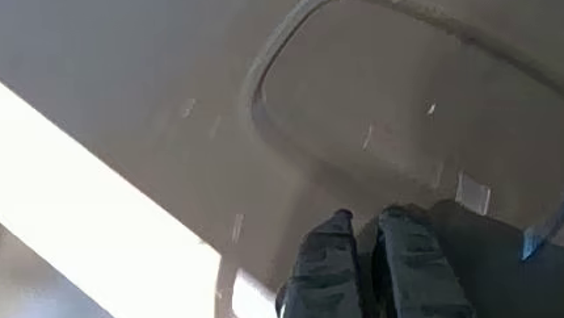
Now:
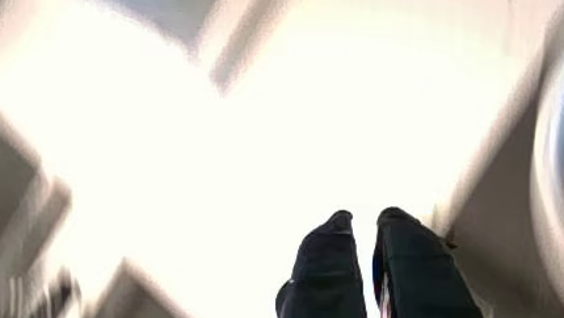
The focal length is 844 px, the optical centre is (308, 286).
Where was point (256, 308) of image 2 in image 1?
[114, 247]
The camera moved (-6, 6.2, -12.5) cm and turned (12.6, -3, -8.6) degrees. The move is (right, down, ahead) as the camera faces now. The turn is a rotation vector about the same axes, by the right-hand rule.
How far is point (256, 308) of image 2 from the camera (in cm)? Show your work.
In image 1: (114, 247)
Lens distortion: small
Without the rotation = (114, 247) rotated by (-12.6, 3, 8.6) degrees = (152, 407)
Parallax in x = 152 - 256 = -104 px
Pixels from centre = 152 - 308 = -156 px
Depth = (focal length * move right - pixels from centre * move ahead) / parallax = (844 * (-6) - (-156) * (-12.5)) / (-104) = (-5064 - 1950) / (-104) = -7014 / (-104) = 67.4 cm
